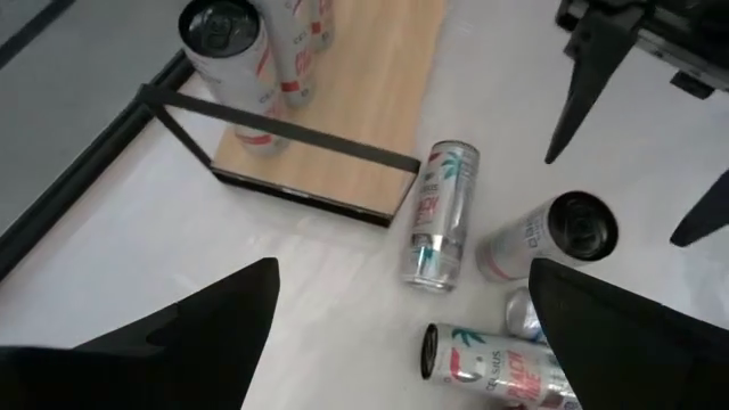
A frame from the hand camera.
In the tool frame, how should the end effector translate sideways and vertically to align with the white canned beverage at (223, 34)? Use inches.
4.2 inches left / 3.2 inches up.
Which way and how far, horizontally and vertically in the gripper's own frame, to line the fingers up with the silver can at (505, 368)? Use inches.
4.5 inches right / 7.7 inches down.
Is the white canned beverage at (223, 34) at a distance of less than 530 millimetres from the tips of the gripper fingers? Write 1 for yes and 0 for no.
1
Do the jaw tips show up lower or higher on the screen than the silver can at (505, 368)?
Higher.
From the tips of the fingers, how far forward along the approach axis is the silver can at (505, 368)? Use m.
0.167 metres.
